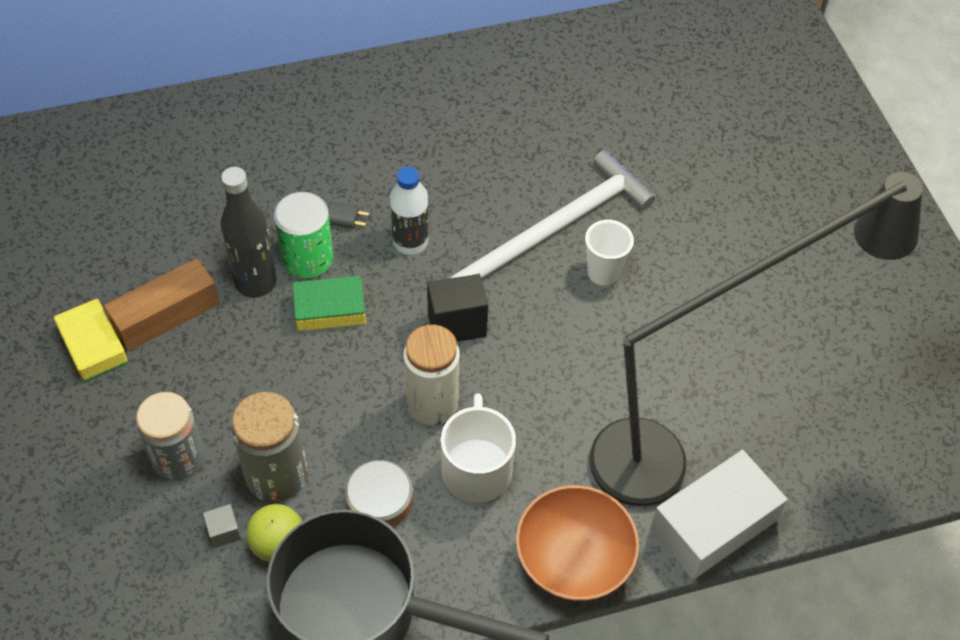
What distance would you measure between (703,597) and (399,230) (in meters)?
1.130

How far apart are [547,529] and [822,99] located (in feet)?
2.884

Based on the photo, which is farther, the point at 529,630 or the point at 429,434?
the point at 429,434

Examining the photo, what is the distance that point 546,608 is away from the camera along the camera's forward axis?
1593 mm

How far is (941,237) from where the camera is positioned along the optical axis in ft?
6.308

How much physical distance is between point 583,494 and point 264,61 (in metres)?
0.898

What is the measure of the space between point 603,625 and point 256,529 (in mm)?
1128

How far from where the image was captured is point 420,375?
162.1 centimetres

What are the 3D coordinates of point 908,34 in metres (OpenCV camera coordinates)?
(1.131, -0.754, 3.435)

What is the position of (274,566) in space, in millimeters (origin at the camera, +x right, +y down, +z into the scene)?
(-241, 290, 1529)

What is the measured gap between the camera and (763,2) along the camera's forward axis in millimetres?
2188

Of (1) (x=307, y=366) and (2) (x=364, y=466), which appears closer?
(2) (x=364, y=466)

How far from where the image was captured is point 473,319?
176.2 cm

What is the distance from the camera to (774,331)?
71.83 inches

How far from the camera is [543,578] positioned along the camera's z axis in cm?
159.8

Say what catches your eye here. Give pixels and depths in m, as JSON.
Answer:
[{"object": "jar", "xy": [269, 446], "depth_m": 1.541}, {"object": "bottle", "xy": [246, 238], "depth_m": 1.720}]

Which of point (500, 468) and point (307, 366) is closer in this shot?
point (500, 468)

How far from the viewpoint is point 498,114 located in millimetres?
2036
